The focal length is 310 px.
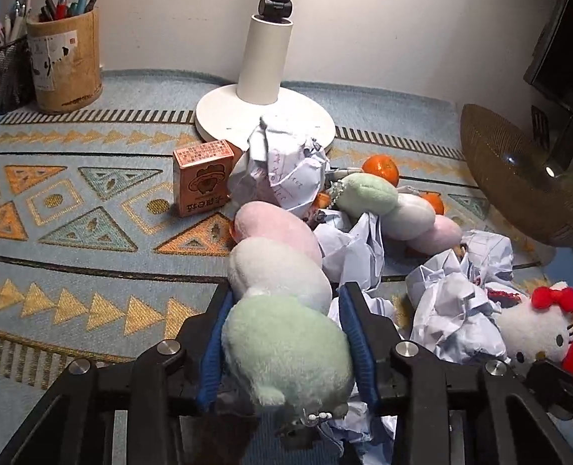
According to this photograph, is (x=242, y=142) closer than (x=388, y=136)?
Yes

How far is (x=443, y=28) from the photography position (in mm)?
335

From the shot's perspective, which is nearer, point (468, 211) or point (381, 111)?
point (468, 211)

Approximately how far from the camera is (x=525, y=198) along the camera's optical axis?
0.25 metres

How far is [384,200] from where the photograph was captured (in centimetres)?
20.4

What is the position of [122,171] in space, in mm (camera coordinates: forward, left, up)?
(249, 151, 54)

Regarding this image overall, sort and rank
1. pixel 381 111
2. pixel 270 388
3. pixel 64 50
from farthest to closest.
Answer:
pixel 381 111 → pixel 64 50 → pixel 270 388

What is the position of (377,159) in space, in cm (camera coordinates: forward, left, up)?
(28.7, -9.0, 7.1)

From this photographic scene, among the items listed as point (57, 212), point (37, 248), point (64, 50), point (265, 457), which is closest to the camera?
point (265, 457)

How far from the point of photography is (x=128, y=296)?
0.598 feet

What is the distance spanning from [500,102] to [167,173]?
1.872 ft

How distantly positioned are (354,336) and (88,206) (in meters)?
0.23

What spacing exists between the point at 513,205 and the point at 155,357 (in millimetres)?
354

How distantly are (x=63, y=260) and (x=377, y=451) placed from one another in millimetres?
241

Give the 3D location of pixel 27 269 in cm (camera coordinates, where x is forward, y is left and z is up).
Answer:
(16.8, 19.3, -3.2)

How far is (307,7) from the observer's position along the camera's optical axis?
31.3 centimetres

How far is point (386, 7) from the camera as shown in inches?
12.41

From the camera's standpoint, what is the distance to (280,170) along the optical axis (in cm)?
18.7

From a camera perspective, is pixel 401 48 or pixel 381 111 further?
pixel 381 111

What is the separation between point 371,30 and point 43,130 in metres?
0.44

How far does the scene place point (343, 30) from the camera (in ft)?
1.12

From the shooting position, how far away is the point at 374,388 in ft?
0.23

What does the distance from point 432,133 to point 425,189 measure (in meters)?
0.16
